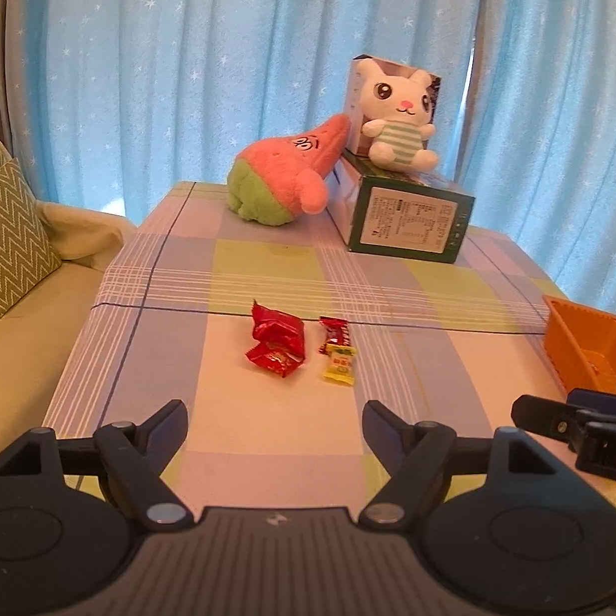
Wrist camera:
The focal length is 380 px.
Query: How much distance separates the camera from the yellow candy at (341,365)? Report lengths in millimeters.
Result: 361 millimeters.
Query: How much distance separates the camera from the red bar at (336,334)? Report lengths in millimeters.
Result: 391 millimeters.
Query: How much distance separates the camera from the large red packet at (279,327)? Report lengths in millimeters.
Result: 365 millimeters.
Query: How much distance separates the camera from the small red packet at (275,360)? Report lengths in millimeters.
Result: 347 millimeters.
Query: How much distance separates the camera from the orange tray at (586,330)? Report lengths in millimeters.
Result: 438 millimeters.
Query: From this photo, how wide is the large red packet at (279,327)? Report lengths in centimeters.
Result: 5.7 centimeters.
